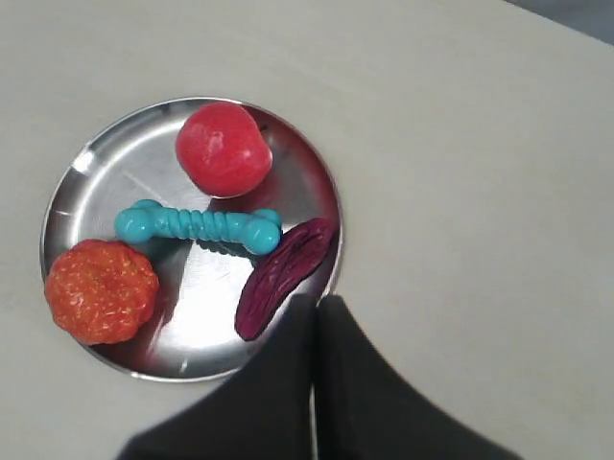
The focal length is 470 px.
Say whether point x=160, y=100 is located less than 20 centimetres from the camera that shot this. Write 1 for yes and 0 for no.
0
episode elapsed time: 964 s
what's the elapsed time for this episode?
The elapsed time is 964 s.
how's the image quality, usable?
Yes, it's evenly lit and clear enough to make out the objects, though a bit soft.
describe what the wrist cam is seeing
A round metal plate holding four items sits on a pale, plain surface. On it are a turquoise bone-shaped toy, a round red object, a bumpy orange-red object and a long dark purple-red one. The dark gripper comes in from the bottom edge.
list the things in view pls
metal plate, turquoise bone toy, round red object, bumpy orange-red object, elongated dark purple-red object, dark gripper
